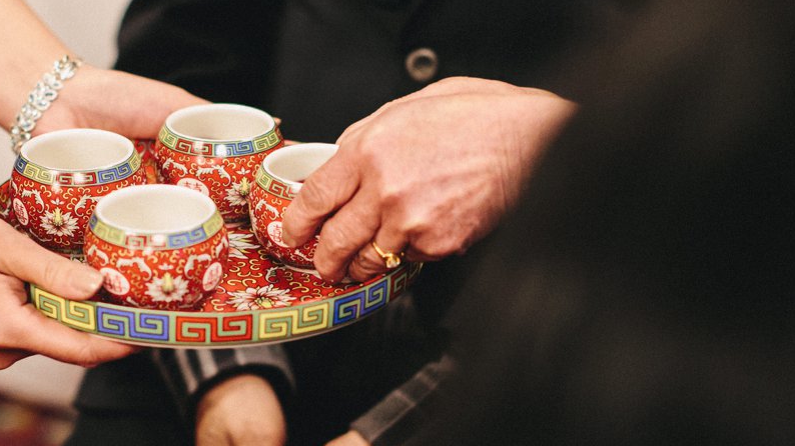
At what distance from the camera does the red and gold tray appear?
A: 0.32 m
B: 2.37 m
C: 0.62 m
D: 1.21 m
D: 1.21 m
